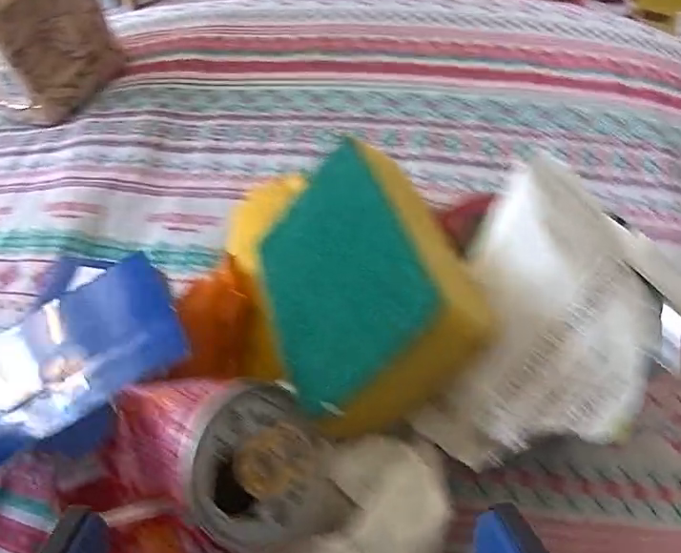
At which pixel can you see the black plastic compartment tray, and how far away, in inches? There isn't a black plastic compartment tray in this view.
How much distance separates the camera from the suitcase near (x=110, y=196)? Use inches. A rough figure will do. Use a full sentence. This image doesn't seem to have a suitcase in it.
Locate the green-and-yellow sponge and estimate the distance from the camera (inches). (x=358, y=299), 7 in
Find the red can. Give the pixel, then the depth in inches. (x=234, y=452), 6 in
